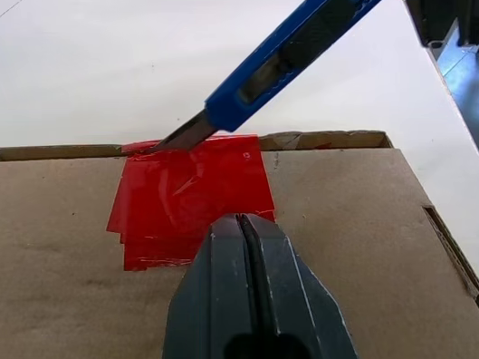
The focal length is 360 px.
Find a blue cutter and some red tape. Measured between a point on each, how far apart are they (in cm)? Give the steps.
Blue cutter: at (288, 54), depth ≈ 10.1 cm
Red tape: at (190, 196), depth ≈ 11.4 cm
Gap across the image ≈ 4.9 cm
Depth gap = 11.4 - 10.1 = 1.3 cm
Straight-line distance = √(gap across the image² + depth gap²) = √(4.9² + 1.3²) = 5.1 cm
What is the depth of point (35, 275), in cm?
9.9
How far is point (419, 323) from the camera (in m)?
0.090
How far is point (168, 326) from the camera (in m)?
0.065
